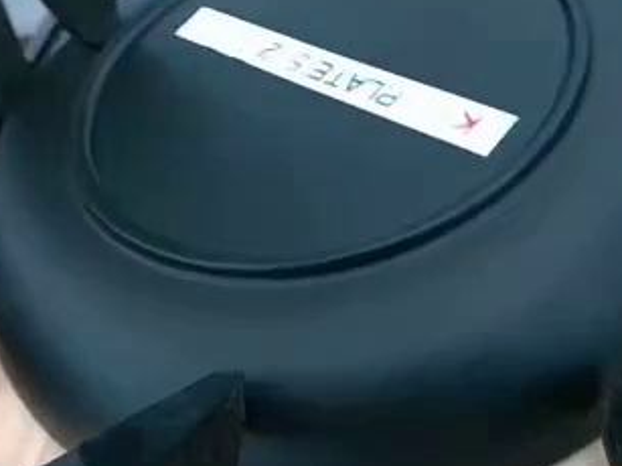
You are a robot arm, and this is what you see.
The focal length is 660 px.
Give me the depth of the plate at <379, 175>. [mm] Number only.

126

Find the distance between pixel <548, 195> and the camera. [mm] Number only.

115

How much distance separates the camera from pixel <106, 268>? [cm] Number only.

13.2

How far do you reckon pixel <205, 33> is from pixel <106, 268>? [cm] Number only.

7.1

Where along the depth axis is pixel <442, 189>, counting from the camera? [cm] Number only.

12.0

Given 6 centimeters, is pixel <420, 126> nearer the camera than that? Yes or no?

No.

